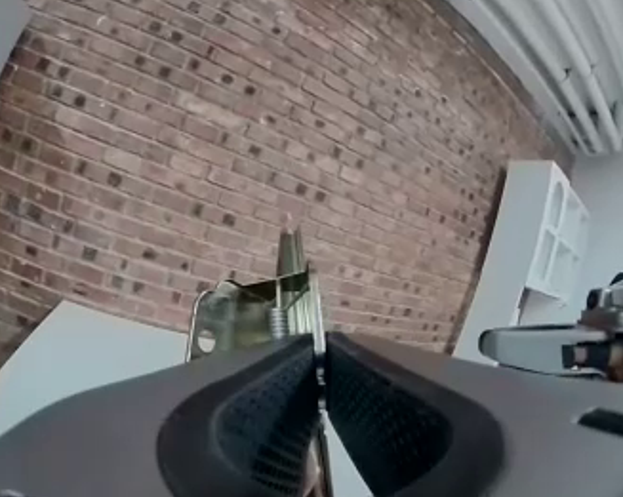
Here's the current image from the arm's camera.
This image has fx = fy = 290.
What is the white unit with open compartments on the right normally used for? It is normally used for storing or displaying things on its shelves.
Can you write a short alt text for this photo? A gripper holds a metal bracket-like object with a spring in front of a brick wall.
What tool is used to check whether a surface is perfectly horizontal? A spirit level
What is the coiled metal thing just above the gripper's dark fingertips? A spring
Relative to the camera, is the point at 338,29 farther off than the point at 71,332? Yep
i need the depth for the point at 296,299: Roughly 116 mm.
